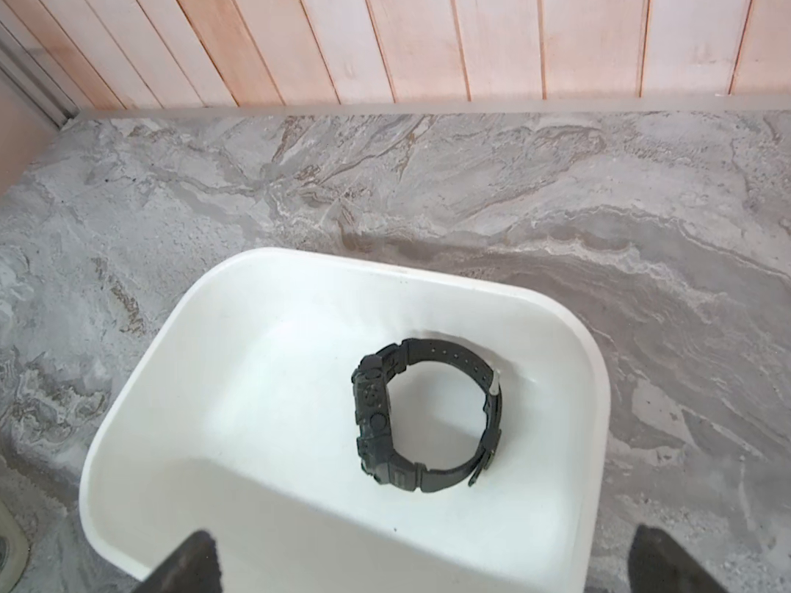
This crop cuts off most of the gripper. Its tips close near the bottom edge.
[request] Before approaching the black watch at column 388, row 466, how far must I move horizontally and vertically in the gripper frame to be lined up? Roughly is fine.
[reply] Left: 22 millimeters, then down: 96 millimeters.
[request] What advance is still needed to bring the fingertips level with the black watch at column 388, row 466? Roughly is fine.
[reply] 115 millimeters.
